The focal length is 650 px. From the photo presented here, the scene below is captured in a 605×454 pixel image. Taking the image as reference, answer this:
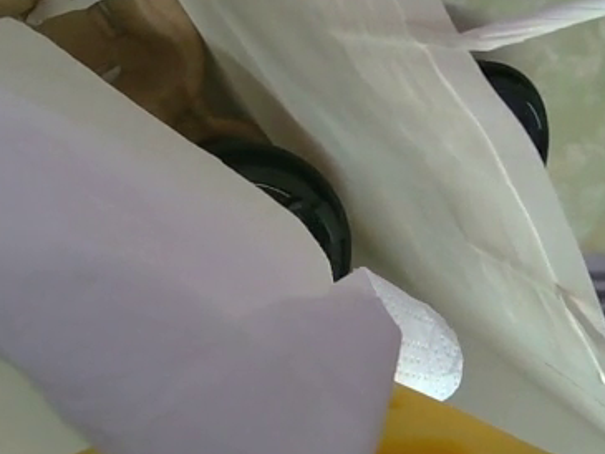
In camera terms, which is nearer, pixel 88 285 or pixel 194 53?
pixel 88 285

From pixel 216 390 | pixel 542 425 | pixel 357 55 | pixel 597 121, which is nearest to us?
pixel 216 390

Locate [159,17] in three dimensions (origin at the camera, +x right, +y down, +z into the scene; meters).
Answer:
(-0.067, -0.098, 0.298)

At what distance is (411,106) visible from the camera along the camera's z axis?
148 millimetres

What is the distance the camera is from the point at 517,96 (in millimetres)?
350

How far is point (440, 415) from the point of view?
78mm

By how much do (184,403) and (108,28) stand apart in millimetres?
290

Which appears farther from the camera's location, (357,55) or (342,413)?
(357,55)

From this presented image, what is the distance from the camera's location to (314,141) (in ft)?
0.86

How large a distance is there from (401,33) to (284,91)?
0.434 ft

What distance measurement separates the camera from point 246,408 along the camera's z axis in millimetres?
67

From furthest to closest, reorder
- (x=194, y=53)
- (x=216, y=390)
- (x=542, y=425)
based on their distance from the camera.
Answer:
(x=194, y=53), (x=542, y=425), (x=216, y=390)

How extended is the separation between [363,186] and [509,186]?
4.35 inches

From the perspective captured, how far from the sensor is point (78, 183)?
7.9 centimetres

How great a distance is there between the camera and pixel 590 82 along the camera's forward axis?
1.477ft

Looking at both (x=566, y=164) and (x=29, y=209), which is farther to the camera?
(x=566, y=164)

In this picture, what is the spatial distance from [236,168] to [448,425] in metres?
0.18

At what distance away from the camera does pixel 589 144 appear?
1.539 ft

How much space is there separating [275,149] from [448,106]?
130 mm

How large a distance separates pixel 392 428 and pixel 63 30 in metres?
0.29

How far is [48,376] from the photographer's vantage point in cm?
6.8

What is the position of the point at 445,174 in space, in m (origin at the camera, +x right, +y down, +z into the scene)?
(0.036, -0.013, 0.163)

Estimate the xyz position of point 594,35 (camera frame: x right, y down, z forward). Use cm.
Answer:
(20.2, -13.2, 43.7)
